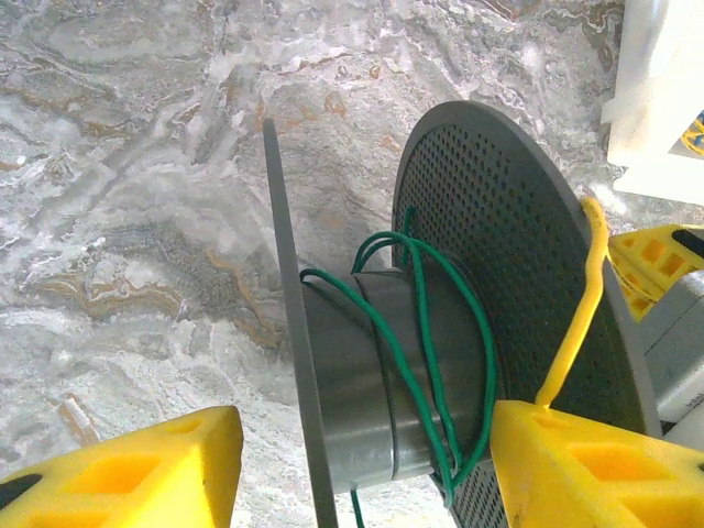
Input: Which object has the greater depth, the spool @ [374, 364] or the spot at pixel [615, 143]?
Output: The spot at pixel [615, 143].
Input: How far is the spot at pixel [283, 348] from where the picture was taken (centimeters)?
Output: 26.8 cm.
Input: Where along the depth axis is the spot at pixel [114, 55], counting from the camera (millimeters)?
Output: 255 mm.
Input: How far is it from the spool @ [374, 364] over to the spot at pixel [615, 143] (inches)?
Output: 10.1 in.
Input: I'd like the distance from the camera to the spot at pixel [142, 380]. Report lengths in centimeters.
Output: 25.6 cm.
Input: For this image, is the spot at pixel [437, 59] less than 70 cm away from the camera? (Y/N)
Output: Y.
